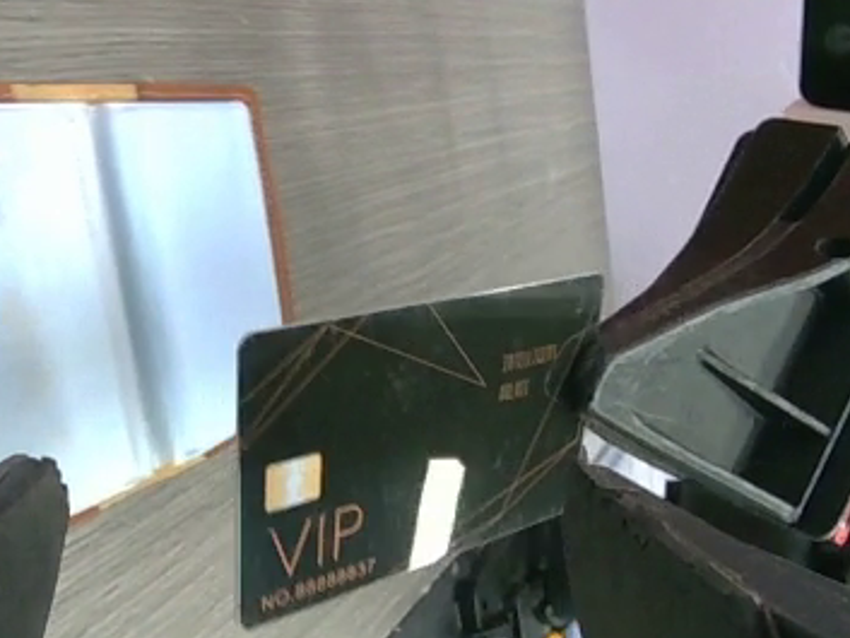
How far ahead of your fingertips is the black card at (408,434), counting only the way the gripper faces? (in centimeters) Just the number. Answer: 1.8
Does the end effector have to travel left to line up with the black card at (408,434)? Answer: no
